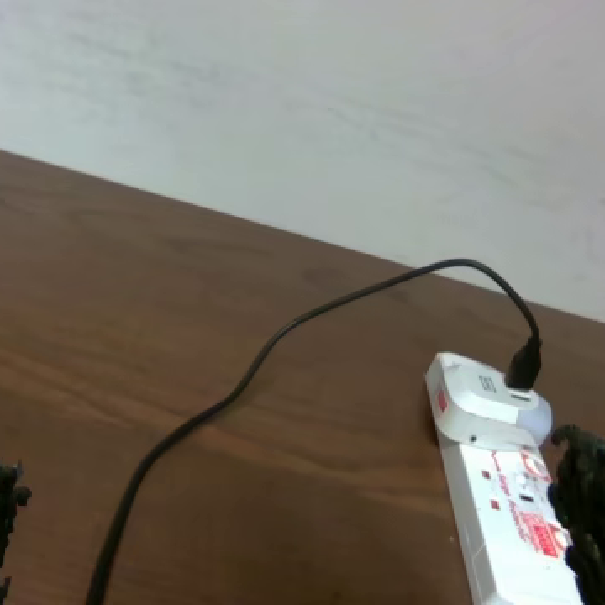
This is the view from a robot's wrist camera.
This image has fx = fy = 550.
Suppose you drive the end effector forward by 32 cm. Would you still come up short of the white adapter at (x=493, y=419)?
No.
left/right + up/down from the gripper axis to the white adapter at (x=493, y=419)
You'd move 5.3 in right and 5.2 in down.
